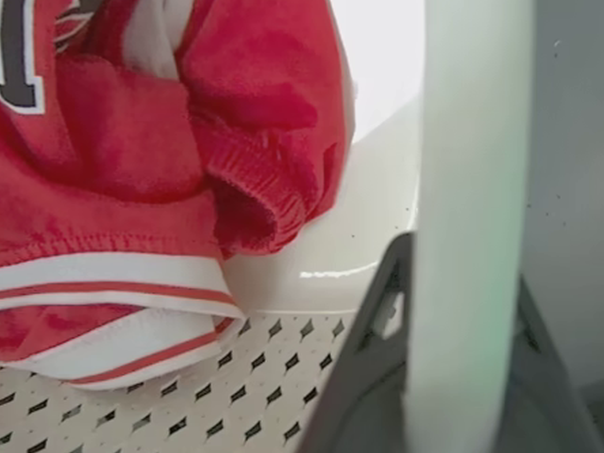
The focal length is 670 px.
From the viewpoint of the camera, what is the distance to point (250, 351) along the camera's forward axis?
0.810ft

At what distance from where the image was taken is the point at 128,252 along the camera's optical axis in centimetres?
21.8

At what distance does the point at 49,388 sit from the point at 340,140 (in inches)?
5.01

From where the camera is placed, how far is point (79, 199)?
0.21 metres

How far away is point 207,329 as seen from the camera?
236mm

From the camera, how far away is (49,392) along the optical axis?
0.24m

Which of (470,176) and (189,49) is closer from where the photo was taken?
(470,176)

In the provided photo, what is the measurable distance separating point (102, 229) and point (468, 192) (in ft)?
0.53

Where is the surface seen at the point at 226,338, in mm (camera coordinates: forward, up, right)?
(249, -40, -26)

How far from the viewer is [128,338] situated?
228 millimetres

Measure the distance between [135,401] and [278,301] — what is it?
58mm

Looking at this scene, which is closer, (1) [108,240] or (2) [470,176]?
(2) [470,176]

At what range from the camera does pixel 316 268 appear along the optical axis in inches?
9.96

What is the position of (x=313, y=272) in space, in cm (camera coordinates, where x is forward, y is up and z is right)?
(25.3, -1.7, 0.5)

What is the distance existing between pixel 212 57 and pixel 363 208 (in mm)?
73

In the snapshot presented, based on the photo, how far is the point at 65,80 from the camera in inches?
8.42

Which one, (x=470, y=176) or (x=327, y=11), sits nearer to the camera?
(x=470, y=176)

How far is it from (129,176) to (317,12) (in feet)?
0.28

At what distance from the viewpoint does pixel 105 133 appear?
217 mm

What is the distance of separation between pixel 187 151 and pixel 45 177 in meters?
0.04

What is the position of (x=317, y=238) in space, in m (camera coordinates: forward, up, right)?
(0.251, -0.004, 0.006)
